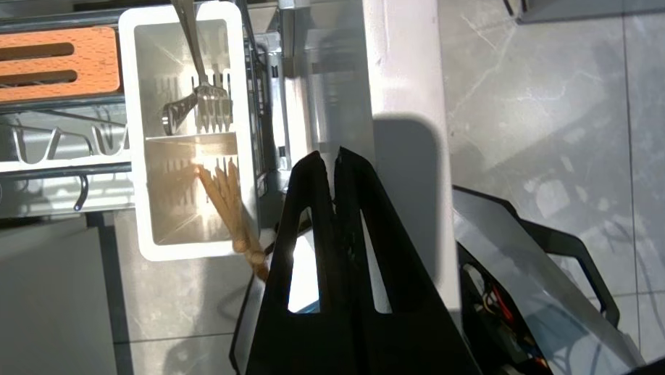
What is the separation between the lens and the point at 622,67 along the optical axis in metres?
0.91

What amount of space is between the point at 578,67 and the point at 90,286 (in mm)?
933

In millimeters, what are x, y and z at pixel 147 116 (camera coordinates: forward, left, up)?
(311, 126, 48)

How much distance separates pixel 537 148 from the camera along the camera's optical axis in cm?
90.9

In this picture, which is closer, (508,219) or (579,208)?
(508,219)

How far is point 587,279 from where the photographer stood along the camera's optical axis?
71.0 centimetres

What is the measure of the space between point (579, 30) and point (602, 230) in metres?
0.37

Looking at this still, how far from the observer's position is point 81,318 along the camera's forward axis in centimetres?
66.5

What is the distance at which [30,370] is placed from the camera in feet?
1.72

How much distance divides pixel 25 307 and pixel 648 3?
3.430 ft

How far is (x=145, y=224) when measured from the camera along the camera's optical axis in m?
0.30

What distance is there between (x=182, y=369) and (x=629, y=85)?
39.61 inches

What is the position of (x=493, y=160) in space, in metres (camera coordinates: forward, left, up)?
(0.904, -0.296, 0.050)

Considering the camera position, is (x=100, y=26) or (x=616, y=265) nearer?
(x=100, y=26)

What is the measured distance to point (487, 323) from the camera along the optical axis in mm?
717

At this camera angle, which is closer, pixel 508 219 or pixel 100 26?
pixel 100 26

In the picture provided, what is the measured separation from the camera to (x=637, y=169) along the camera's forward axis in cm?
92.9
